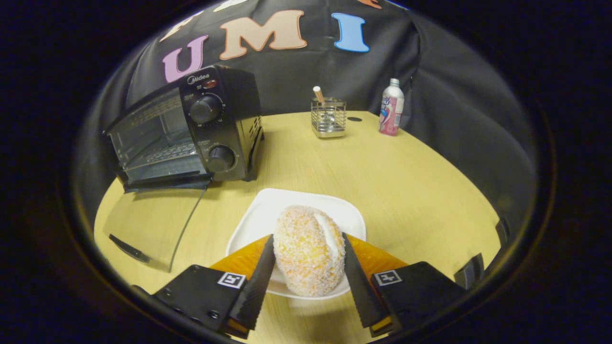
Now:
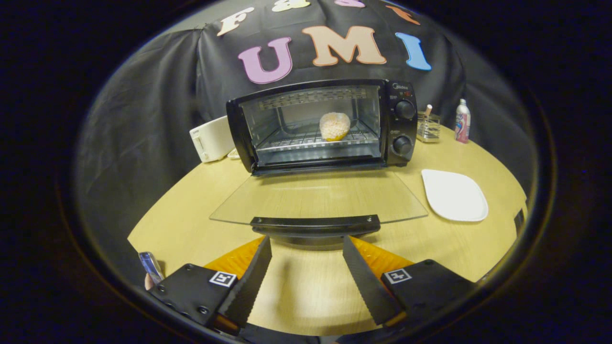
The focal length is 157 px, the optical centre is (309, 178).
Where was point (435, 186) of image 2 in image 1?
[261, 217]
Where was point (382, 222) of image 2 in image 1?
[178, 255]
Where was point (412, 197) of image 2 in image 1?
[221, 230]
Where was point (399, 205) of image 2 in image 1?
[199, 239]
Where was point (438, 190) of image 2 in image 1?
[261, 225]
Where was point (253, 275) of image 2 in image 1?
on the gripper
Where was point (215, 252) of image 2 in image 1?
out of view
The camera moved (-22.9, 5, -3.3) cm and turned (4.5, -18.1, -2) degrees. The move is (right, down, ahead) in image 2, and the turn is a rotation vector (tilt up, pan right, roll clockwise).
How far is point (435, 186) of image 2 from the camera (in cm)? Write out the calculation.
Same point in image 1: (261, 217)
Lens distortion: too large to triangulate
Depth by eye ≈ 21.5 cm
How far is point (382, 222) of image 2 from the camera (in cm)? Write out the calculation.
Same point in image 1: (178, 255)
Lens distortion: too large to triangulate
Depth by eye ≈ 19.1 cm
